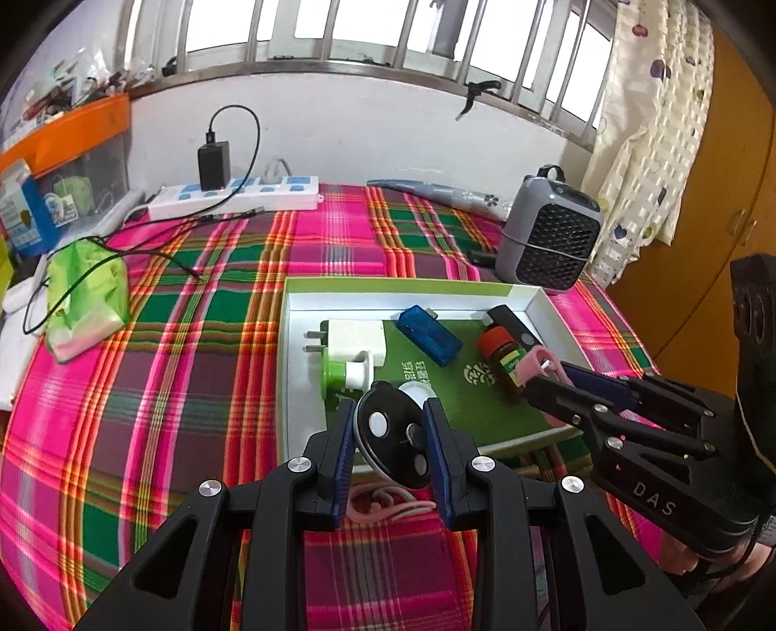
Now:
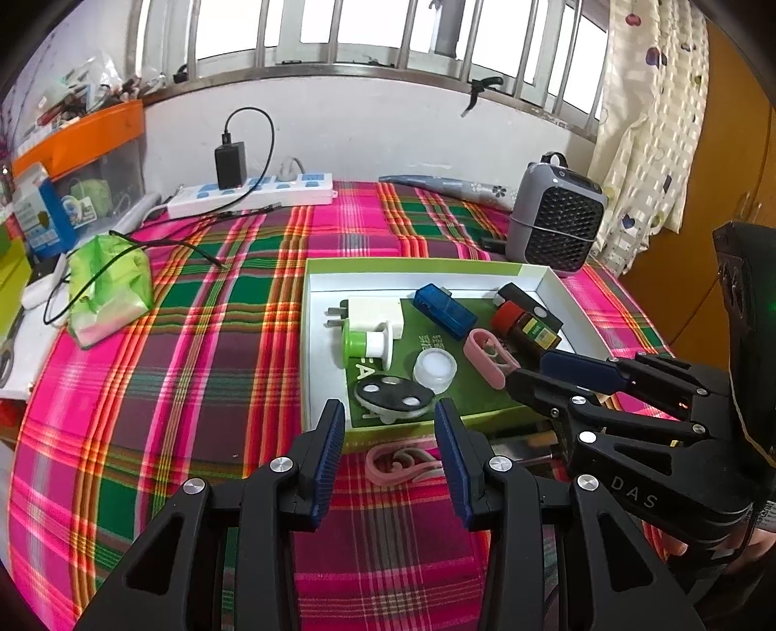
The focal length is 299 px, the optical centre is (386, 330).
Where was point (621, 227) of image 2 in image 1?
[613, 237]
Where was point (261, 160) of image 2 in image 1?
[246, 159]
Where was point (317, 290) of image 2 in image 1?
[297, 309]
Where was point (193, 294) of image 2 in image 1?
[169, 308]
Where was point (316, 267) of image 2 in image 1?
[296, 284]
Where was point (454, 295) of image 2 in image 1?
[440, 317]
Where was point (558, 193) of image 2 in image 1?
[554, 211]
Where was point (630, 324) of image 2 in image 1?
[620, 345]
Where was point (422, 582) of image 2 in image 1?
[400, 614]
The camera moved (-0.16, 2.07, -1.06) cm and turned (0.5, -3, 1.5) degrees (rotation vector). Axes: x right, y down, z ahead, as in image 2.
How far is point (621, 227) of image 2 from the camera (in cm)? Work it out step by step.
Match in image 1: (613, 237)
Lens distortion: too large to triangulate
Depth ~ 68.4 cm
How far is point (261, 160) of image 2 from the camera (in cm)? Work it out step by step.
Match in image 1: (246, 159)
Lens distortion: too large to triangulate
Depth ~ 48.5 cm
